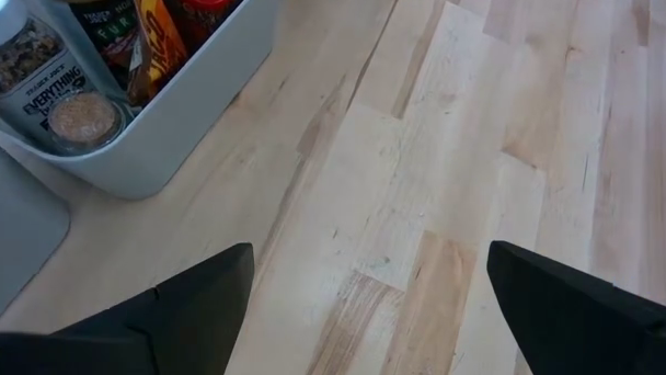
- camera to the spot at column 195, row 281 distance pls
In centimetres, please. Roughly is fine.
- About 8 cm.
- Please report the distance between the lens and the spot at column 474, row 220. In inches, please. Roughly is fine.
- About 11 in.
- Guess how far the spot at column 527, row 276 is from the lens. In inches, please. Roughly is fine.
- About 3 in.
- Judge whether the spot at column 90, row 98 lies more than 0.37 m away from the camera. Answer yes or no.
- No.
